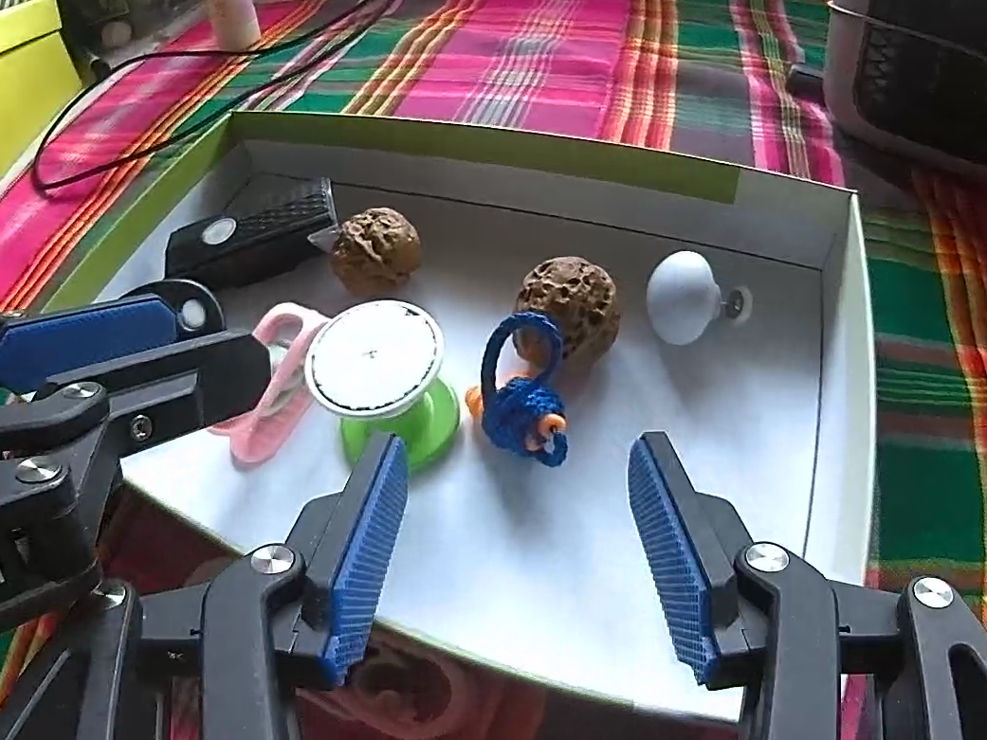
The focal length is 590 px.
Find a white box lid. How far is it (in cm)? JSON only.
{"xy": [849, 386], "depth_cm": 12.5}
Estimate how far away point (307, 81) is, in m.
0.300
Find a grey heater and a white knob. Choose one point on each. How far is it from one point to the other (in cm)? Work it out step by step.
Grey heater: pixel (959, 21), depth: about 15.6 cm
White knob: pixel (684, 283), depth: about 15.0 cm
Gap across the image: about 16.4 cm
Depth gap = 15.6 - 15.0 = 0.6 cm
Distance = sqrt(gap across the image^2 + depth gap^2) = sqrt(16.4^2 + 0.6^2) = 16.4 cm
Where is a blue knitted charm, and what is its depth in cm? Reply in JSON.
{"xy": [522, 400], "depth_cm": 13.8}
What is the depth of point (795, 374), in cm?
15.4
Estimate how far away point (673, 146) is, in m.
0.231
